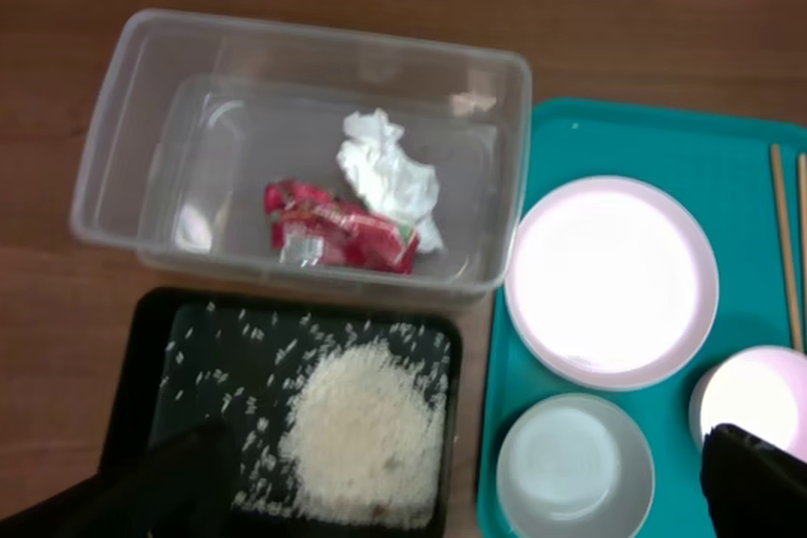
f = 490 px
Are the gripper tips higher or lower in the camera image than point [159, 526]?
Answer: higher
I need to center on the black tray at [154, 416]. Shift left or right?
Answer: left
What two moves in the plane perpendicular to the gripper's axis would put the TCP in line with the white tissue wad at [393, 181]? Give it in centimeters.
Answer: 6.6 left, 3.8 down
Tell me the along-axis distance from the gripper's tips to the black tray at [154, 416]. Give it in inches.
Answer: 9.5
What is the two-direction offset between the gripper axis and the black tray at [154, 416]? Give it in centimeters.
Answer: 27.2 left, 21.9 down
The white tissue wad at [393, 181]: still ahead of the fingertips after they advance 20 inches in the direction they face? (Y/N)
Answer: N
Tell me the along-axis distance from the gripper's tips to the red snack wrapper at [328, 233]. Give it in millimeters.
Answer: 306
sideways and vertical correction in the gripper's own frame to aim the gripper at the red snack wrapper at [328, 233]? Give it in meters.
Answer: 0.122 left, 0.078 down
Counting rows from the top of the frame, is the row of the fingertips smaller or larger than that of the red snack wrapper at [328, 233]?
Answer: larger
